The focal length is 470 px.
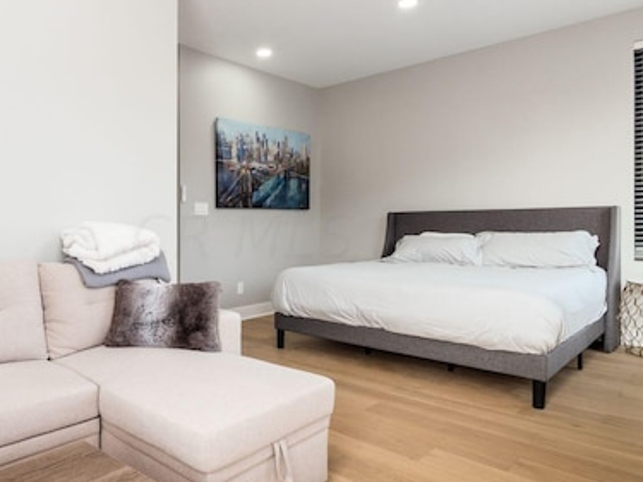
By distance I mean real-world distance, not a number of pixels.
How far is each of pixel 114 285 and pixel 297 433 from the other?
3.74 ft

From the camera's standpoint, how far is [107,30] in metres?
2.43

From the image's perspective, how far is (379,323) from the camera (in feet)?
10.9

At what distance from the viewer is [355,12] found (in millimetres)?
3867

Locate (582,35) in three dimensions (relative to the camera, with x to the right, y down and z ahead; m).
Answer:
(2.12, -1.73, 4.37)

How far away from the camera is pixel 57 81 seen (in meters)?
2.22

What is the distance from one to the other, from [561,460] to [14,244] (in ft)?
8.76

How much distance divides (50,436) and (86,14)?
6.89ft

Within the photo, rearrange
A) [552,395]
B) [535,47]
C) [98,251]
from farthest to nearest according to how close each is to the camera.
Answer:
[535,47] > [552,395] > [98,251]

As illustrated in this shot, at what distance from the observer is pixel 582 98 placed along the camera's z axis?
4385mm

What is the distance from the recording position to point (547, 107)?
4541mm

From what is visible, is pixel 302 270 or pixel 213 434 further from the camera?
pixel 302 270

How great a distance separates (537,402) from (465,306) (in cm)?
62

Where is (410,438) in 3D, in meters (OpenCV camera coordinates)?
(0.40, 0.94, 2.36)

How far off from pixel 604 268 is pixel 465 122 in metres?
1.78

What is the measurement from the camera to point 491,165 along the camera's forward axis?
4843mm

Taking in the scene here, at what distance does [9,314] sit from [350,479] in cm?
155

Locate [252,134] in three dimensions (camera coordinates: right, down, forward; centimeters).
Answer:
(-75, -112, 490)

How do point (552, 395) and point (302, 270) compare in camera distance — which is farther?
point (302, 270)

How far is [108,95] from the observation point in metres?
2.45

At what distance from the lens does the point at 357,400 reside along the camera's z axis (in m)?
2.83

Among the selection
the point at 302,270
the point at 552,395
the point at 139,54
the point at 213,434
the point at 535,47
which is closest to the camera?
the point at 213,434

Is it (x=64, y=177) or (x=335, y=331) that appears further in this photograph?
(x=335, y=331)
